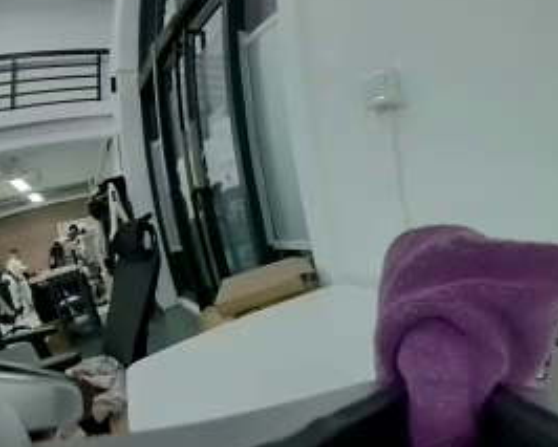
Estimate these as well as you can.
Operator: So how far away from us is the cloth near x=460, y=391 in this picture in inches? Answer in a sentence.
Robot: Seen from the camera, the cloth near x=460, y=391 lies at a depth of 3 inches.
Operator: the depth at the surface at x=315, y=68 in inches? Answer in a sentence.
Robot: The surface at x=315, y=68 has a depth from the camera of 36 inches.
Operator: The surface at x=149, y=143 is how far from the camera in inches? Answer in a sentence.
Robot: From the lens, the surface at x=149, y=143 is about 168 inches away.
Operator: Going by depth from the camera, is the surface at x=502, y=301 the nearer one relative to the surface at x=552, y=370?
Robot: yes
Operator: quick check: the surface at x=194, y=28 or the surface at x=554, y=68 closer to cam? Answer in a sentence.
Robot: Of the surface at x=194, y=28 and the surface at x=554, y=68, the one in front from the camera's view is the surface at x=554, y=68.
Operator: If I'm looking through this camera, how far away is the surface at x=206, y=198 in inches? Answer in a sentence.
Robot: The camera is separated from the surface at x=206, y=198 by 107 inches.
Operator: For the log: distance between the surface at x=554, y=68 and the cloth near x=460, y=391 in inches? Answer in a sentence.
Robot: The estimated distance from the cloth near x=460, y=391 to the surface at x=554, y=68 is 23 inches.
